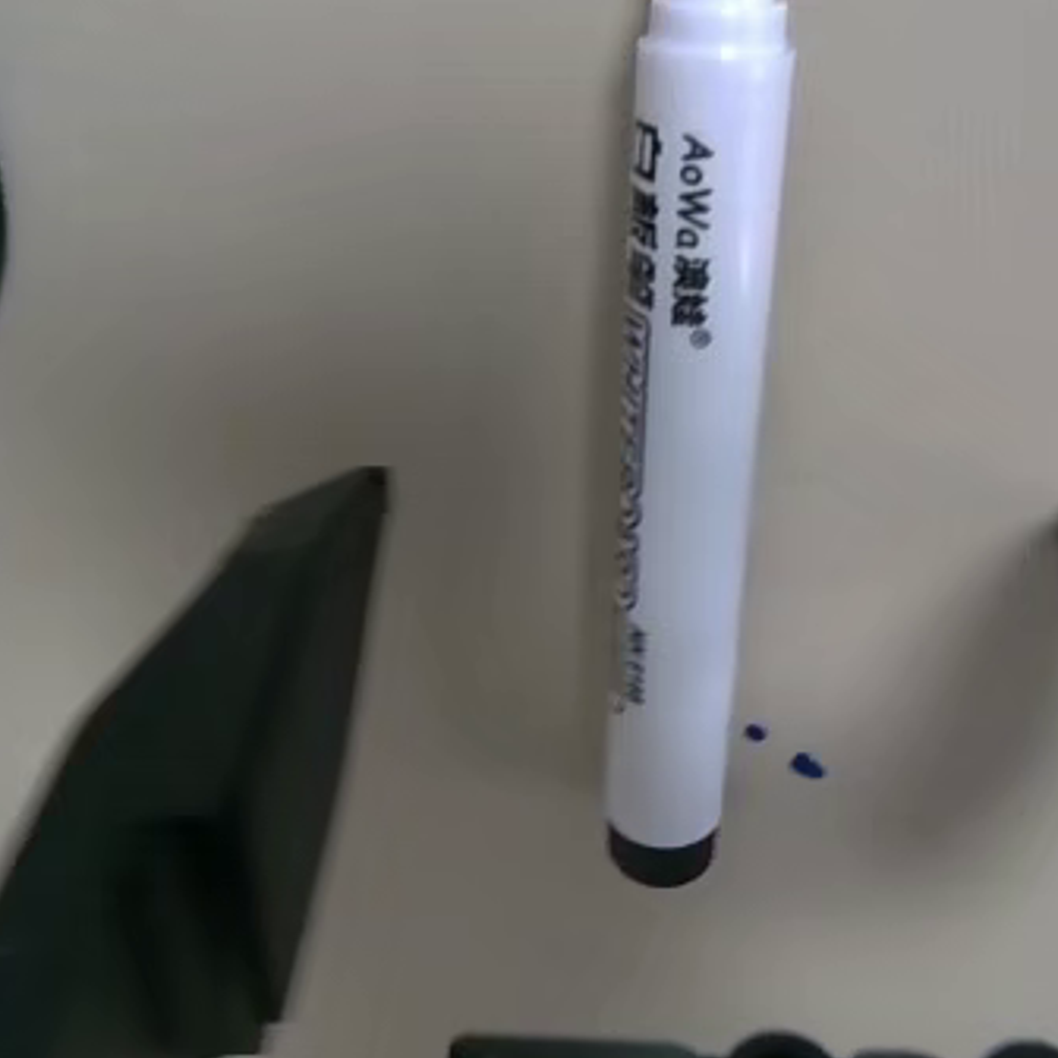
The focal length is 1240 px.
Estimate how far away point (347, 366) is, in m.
0.143
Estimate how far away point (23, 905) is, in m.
0.072
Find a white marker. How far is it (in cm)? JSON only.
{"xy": [716, 61], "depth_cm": 10.6}
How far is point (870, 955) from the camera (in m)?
0.165
